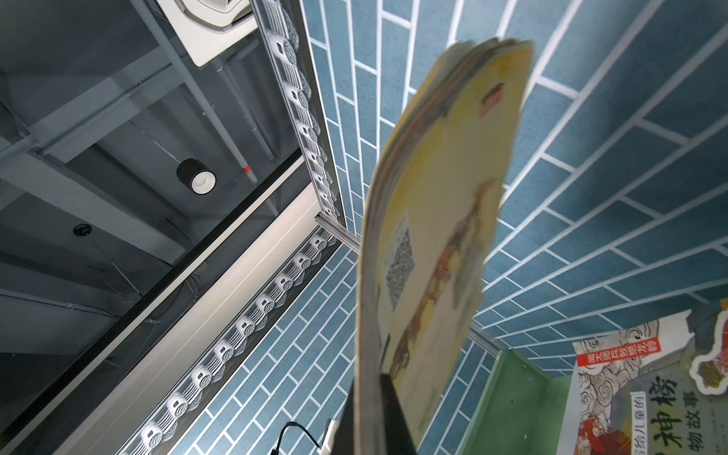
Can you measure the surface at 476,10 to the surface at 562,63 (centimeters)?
8.0 cm
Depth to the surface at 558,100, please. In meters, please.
0.229 m
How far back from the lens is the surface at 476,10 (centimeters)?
22.2 cm
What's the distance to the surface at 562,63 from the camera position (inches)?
8.3 in
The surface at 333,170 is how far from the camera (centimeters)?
60.4 cm
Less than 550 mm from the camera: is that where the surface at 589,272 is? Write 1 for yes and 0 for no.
1
